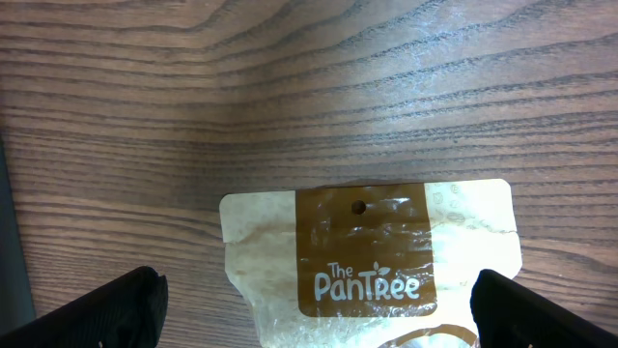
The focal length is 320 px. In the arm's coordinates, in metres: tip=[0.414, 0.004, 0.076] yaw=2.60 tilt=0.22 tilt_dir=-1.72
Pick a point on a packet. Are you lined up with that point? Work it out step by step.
Packet: at (357, 260)
Where the gripper would land: (319, 201)
Offset right in the image ≈ 0.021 m
Offset up in the image ≈ -0.027 m
Image right, in the arm's axes = (cos(yaw), sin(yaw)) = (cos(2.60), sin(2.60)) = (-0.857, 0.516)
Image up, in the arm's axes = (-sin(yaw), cos(yaw)) = (-0.516, -0.857)
Move = offset right × image right + offset up × image up = 0.021 × (-0.857, 0.516) + (-0.027) × (-0.516, -0.857) = (-0.004, 0.034) m
Target = tip + move = (0.414, 0.004) + (-0.004, 0.034) = (0.410, 0.038) m
Length of the move = √((-0.004)² + 0.034²) = 0.034 m
Lined up (within 0.02 m)? 0.034 ≥ 0.02, so no
